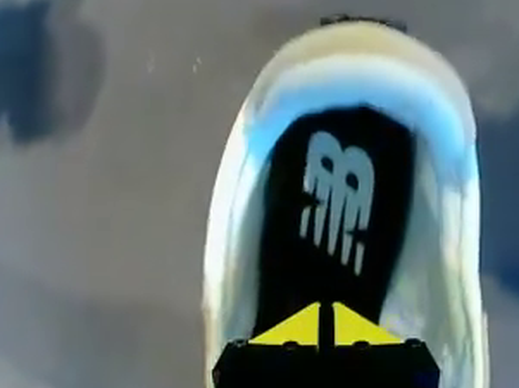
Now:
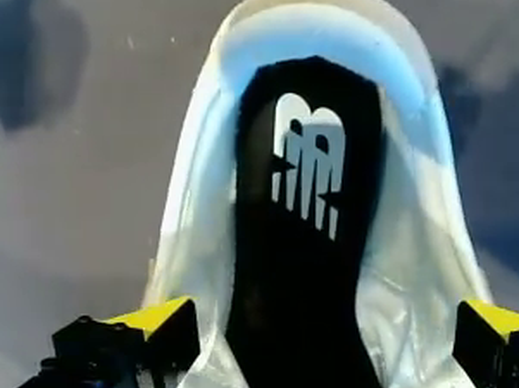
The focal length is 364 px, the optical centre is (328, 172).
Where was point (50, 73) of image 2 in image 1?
[66, 87]
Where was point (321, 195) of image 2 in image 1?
[349, 232]
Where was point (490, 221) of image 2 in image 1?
[497, 248]
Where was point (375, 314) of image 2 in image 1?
hidden
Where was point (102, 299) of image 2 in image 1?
[116, 316]
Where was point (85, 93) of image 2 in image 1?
[102, 111]
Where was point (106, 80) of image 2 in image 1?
[124, 98]
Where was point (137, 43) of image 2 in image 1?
[157, 63]
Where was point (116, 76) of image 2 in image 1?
[135, 96]
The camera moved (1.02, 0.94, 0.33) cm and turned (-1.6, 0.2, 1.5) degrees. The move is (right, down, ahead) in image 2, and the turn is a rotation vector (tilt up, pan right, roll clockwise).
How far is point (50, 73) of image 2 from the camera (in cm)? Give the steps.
Match in image 1: (66, 87)
Lens distortion: too large to triangulate
Depth ≈ 17.9 cm
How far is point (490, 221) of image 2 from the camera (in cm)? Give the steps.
Match in image 1: (497, 248)
Lens distortion: too large to triangulate
Depth ≈ 19.6 cm
